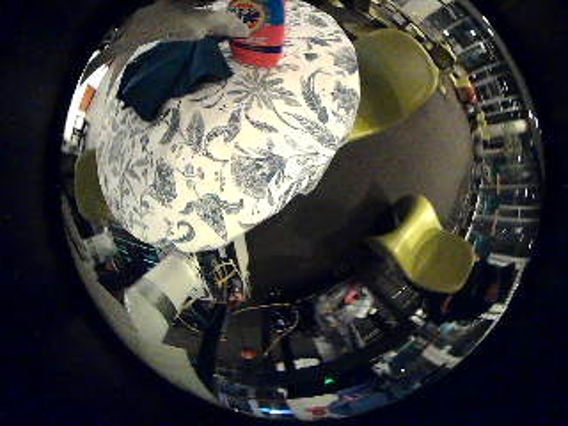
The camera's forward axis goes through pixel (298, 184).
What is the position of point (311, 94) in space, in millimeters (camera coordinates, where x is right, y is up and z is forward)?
(17, 157, 229)

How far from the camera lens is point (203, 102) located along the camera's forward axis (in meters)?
0.187

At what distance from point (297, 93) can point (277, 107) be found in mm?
48

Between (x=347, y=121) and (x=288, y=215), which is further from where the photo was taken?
(x=288, y=215)

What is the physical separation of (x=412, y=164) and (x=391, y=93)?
4.234 ft

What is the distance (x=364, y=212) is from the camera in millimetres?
1143

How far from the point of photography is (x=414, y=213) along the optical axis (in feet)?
2.530

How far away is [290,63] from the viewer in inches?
8.71

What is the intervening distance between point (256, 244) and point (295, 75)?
1.055 meters

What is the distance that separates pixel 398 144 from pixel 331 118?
149.3 centimetres

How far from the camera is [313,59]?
0.232 m

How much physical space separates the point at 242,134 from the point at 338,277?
4.507 ft

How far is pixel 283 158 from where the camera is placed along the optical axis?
0.709ft

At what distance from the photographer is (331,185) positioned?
1.075m

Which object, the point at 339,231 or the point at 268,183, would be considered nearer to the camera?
the point at 268,183

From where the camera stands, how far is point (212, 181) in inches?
7.53

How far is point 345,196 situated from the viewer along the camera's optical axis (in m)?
1.104

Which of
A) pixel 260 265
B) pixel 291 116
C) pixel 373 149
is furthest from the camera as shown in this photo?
pixel 373 149

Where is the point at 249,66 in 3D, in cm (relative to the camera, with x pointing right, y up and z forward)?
(-10.6, 22.1, 20.5)

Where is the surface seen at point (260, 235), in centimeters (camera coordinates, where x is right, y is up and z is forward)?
(-32.2, -43.6, 93.5)

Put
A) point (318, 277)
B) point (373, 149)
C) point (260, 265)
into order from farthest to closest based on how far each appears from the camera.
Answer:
point (373, 149) > point (318, 277) > point (260, 265)

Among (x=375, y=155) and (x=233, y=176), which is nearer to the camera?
(x=233, y=176)

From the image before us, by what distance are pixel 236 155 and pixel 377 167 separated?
51.05 inches
